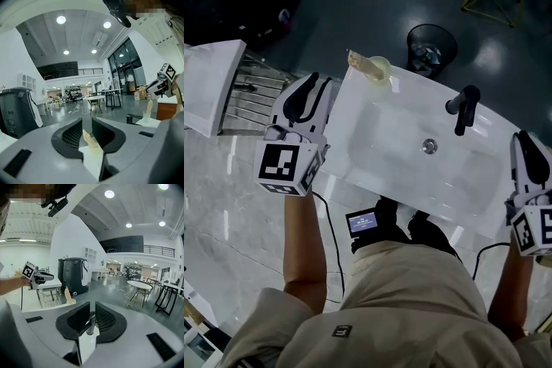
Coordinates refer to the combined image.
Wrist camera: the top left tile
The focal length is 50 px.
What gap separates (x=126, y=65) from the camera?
4003 millimetres

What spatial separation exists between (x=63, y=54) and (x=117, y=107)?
748.2cm

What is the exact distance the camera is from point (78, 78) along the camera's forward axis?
590.4 centimetres

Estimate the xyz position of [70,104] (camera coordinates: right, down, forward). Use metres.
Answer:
(-1.835, 1.074, 4.474)

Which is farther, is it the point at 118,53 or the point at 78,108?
the point at 118,53

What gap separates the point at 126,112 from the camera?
1.581 metres

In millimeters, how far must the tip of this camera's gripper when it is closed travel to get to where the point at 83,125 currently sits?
1443

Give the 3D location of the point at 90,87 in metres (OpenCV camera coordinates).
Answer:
(-0.208, -0.647, 7.144)

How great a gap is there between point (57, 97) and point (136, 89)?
6.387 meters

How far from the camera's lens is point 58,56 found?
504.0 cm

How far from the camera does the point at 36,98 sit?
6.241 ft

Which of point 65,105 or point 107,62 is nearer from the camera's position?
point 65,105

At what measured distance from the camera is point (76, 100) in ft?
18.407

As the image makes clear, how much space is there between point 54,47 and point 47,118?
22.096 feet

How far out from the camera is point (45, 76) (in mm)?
5063

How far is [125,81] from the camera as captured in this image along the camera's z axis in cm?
460.9

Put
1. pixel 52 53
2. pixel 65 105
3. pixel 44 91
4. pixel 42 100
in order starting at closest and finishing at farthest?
pixel 42 100, pixel 44 91, pixel 65 105, pixel 52 53

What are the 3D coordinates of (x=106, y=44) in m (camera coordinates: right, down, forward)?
(1.706, -5.019, 4.580)

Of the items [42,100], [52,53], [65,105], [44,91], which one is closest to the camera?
[42,100]

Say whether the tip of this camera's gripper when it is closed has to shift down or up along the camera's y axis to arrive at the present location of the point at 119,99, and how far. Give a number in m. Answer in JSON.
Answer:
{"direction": "down", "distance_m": 0.252}

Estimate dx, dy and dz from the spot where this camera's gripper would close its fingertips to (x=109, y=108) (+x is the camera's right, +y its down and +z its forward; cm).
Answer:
(78.1, 65.4, 215.8)

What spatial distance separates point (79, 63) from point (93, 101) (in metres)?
5.980

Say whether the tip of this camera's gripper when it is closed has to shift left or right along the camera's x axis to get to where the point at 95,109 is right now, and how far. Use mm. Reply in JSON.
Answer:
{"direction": "right", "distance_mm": 168}

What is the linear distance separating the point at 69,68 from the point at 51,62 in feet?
7.668

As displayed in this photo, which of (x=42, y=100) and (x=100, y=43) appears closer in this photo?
(x=42, y=100)

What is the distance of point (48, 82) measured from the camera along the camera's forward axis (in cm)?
481.5

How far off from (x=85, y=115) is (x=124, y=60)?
5.436 m
